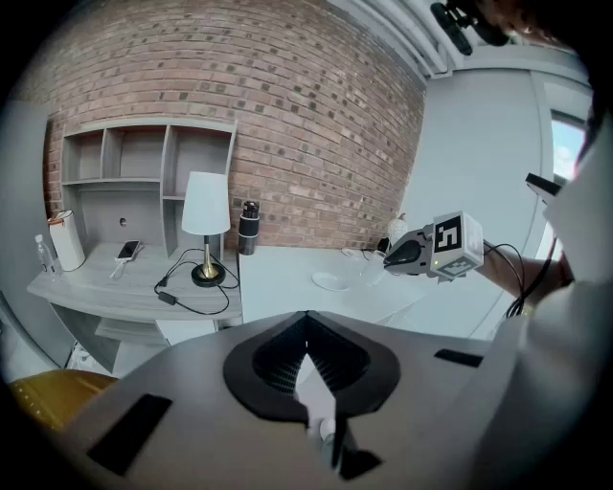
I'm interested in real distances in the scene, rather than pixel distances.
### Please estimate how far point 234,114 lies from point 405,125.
1262mm.

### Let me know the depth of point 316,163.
740mm.

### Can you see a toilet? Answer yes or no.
No.

